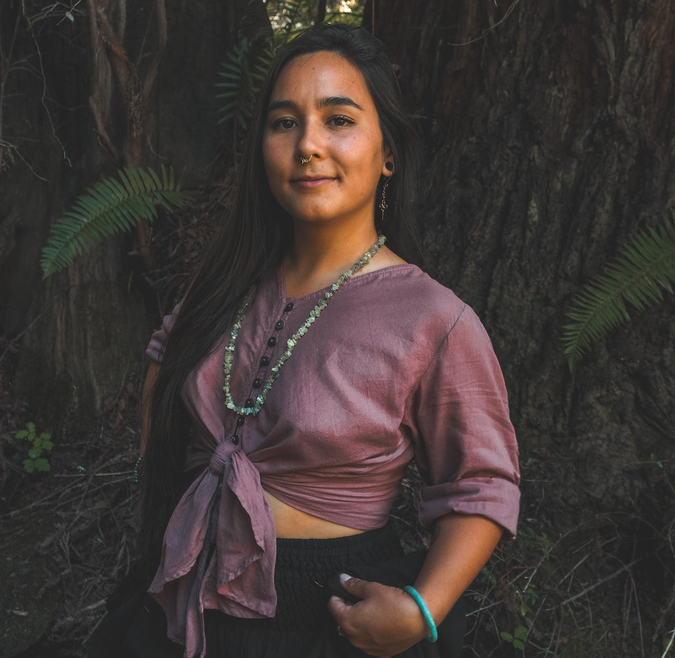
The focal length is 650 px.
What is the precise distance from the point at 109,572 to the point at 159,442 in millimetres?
1410

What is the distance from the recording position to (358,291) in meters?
1.61

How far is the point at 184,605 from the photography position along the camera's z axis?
1521mm

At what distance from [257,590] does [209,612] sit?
17 cm

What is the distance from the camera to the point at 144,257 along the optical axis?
3234mm

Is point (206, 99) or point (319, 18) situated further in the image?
point (206, 99)

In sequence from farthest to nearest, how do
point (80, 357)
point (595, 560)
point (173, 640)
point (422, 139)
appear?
point (80, 357) → point (422, 139) → point (595, 560) → point (173, 640)

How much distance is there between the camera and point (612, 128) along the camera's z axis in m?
2.28

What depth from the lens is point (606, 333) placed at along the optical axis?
2.33 metres

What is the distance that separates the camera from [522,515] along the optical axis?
245cm

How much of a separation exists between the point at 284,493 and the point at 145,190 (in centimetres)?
199

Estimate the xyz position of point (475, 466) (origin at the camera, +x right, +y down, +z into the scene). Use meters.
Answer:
(0.30, 0.30, 1.42)

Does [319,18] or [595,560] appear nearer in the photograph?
[595,560]

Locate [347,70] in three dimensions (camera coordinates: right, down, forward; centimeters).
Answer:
(3, -64, 163)

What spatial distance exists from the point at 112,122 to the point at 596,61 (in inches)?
86.0

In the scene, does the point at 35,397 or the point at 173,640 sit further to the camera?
the point at 35,397

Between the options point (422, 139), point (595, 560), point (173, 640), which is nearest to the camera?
point (173, 640)

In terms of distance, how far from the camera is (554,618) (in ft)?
7.44

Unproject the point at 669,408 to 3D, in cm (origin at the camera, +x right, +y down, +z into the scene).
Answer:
(116, 28, 228)

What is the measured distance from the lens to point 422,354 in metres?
1.46

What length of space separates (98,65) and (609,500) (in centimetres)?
279

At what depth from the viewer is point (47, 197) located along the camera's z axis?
3.24 m

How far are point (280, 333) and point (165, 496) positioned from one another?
0.57m
